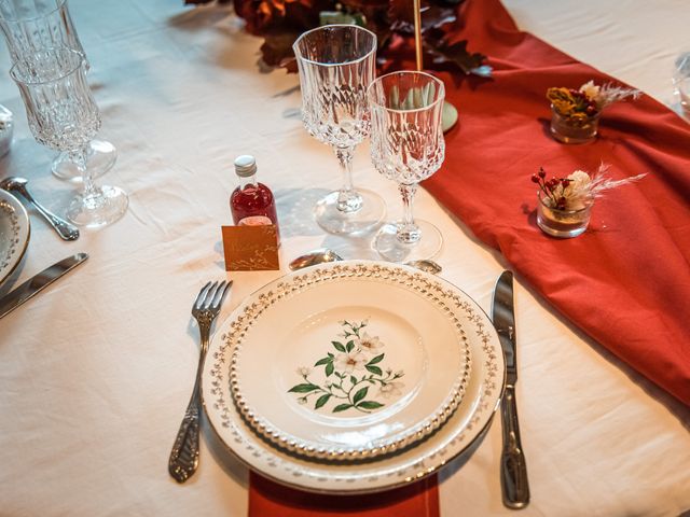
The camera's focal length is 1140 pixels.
camera depth of the silver dinner knife @ x=507, y=405: 938 mm
3D distance between the gold-rimmed dinner plate @ x=377, y=465 and the dried flower arrangement @ x=577, y=187: 355 mm
the silver dinner knife @ x=507, y=405 ↔ the silver fork @ x=192, y=414 distance: 263 mm
camera range to pixel x=187, y=234: 1173 mm
nearest pick (the gold-rimmed dinner plate @ x=377, y=465, the dried flower arrangement @ x=577, y=187): The gold-rimmed dinner plate
